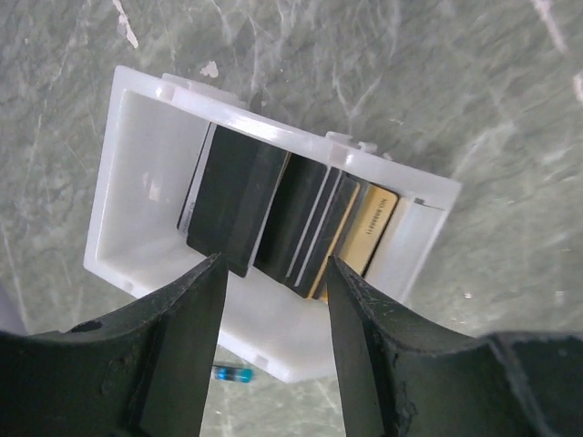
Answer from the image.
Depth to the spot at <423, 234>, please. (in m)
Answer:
0.187
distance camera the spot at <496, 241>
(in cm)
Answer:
20.7
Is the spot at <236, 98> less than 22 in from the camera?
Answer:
Yes.
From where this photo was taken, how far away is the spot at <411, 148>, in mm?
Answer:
214
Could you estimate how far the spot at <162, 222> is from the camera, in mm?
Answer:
248
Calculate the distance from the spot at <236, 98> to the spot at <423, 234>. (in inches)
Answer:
5.7
